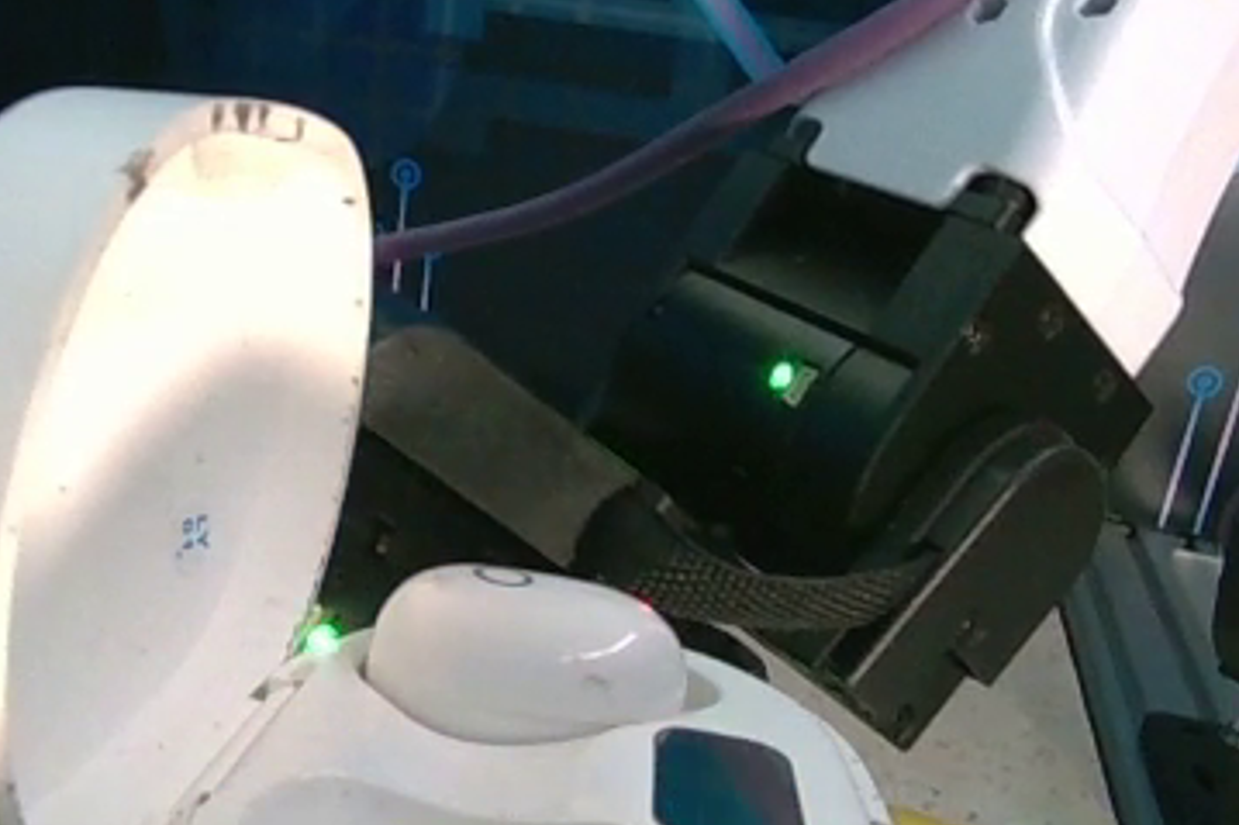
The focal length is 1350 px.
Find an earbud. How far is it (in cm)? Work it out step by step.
Location: (495, 654)
Opposite edges: (367, 655), (681, 655)
Span in pixels = 681 - 367 = 314 px
Actual span ≈ 1.9 cm
Distance from the camera = focal length × actual span / span in pixels = 1350 × 1.9 / 314 = 8.2 cm
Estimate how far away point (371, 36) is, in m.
0.754
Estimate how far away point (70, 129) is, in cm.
6.2
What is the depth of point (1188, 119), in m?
0.222
